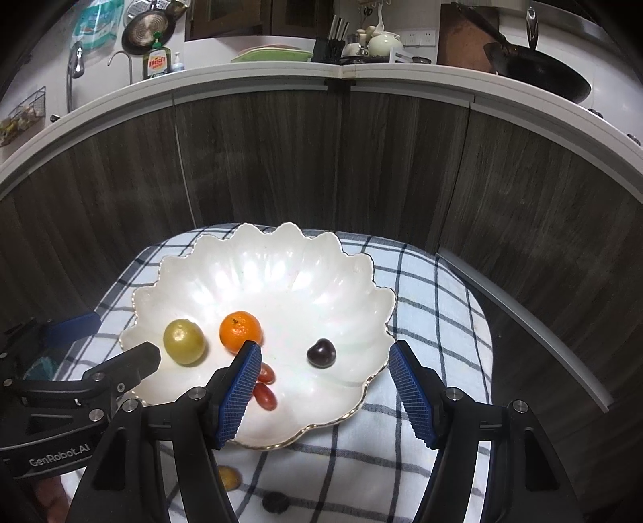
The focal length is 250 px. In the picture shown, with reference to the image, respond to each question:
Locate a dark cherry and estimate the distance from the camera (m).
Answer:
(321, 353), 0.233 m

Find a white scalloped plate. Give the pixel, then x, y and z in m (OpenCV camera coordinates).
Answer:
[281,274], at (-0.059, -0.005, 0.332)

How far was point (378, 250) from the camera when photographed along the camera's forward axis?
0.401 m

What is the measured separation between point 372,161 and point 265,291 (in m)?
0.452

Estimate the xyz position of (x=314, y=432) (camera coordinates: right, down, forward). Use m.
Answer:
(-0.010, 0.141, 0.196)

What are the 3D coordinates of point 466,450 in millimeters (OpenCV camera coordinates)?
(39, 48, 48)

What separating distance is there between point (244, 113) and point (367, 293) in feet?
1.637

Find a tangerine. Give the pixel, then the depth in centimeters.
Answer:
(240, 330), 23.5 centimeters

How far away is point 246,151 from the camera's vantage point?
1.715 ft

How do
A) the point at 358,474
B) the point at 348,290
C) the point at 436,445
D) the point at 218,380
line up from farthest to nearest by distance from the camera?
the point at 348,290, the point at 358,474, the point at 218,380, the point at 436,445

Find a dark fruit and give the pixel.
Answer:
(275, 500)

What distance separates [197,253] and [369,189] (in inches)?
19.05

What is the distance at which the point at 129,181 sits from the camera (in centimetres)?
38.8

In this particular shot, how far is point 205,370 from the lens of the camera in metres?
0.229

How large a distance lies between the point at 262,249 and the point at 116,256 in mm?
446

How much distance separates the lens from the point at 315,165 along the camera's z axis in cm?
66.0

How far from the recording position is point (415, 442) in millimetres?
181

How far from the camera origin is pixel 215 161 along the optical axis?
0.494 meters

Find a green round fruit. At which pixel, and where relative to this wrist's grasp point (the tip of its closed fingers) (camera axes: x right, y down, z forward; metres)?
(184,341), offset (-0.141, 0.027, 0.083)

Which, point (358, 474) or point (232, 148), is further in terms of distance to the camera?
point (232, 148)

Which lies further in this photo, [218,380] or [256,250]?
[256,250]

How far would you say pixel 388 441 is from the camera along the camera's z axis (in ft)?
0.608
